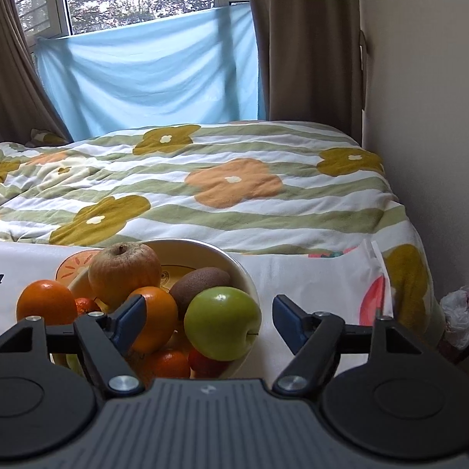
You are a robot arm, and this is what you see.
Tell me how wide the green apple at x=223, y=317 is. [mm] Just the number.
53
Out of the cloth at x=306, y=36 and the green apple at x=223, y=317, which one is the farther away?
cloth
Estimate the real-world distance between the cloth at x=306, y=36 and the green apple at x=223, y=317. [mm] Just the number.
1308
